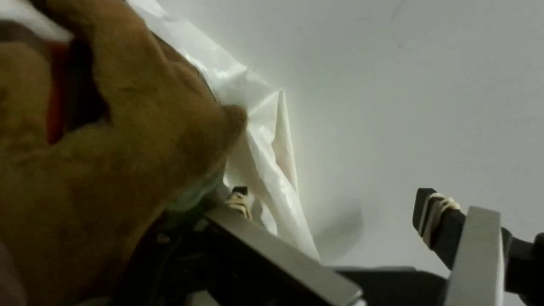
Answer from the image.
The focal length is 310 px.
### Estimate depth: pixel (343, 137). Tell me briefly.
18.7 centimetres or so.

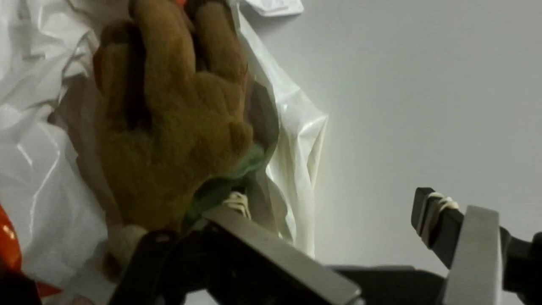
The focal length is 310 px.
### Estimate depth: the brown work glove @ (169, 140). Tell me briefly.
17.3 centimetres or so.

